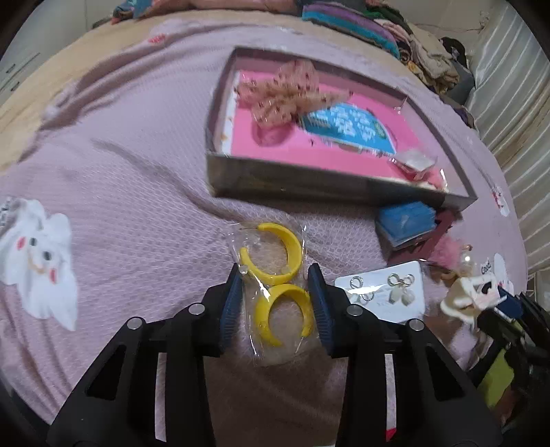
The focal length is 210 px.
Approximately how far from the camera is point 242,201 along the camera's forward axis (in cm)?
14.0

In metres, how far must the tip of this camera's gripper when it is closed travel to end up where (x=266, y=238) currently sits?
0.02

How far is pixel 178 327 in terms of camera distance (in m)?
0.07

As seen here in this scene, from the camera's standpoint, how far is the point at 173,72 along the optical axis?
205 mm

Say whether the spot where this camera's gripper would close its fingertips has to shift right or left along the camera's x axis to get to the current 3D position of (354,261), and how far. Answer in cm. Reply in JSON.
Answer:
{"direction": "right", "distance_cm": 5.8}

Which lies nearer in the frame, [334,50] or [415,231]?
[415,231]

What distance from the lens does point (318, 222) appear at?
14.8 cm

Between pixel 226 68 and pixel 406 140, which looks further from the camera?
pixel 406 140

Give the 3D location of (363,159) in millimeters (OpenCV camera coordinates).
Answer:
(90, -60, 194)

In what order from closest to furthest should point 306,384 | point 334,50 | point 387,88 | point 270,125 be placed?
point 306,384, point 270,125, point 387,88, point 334,50

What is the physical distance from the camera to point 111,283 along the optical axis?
0.323 ft

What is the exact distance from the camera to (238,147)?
165mm

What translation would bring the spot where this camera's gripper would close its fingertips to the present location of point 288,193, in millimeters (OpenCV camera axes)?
(9, -52, 11)

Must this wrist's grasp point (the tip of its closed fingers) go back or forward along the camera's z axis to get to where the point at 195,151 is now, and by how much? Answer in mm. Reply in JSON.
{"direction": "forward", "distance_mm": 22}

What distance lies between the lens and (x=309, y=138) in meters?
0.19

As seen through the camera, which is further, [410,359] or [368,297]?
[368,297]

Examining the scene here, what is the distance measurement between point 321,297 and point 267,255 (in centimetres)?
4.8

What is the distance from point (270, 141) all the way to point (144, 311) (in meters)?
0.16

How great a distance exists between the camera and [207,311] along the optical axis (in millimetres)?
76

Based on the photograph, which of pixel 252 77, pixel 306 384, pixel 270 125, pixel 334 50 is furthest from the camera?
pixel 334 50

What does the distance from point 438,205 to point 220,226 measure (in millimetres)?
209

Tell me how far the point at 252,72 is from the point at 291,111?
5.29 inches

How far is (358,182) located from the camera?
131 millimetres

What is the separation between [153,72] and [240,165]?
24.0 cm

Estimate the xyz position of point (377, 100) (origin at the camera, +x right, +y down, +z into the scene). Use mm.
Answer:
(176, -203, 289)

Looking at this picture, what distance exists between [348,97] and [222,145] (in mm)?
126

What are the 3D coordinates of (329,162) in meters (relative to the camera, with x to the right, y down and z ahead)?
(0.048, -0.050, 0.178)
